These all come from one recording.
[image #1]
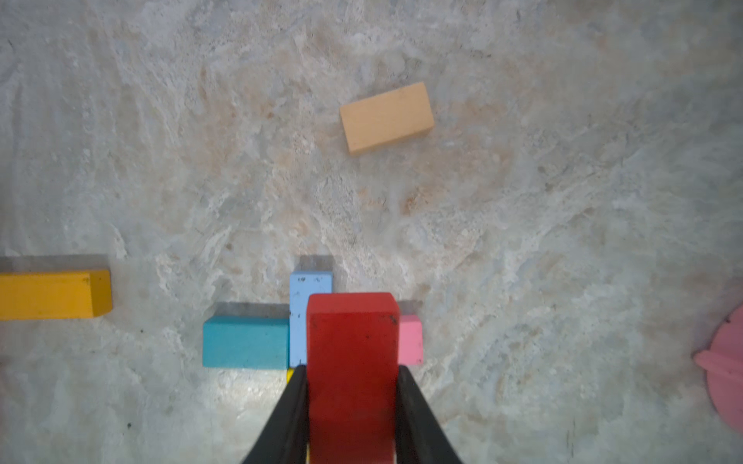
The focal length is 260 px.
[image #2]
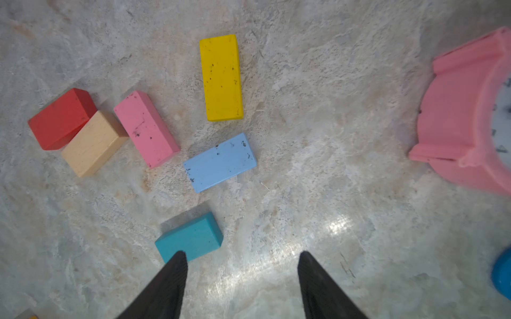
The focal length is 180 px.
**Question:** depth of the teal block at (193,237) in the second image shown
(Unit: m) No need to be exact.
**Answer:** 0.17 m

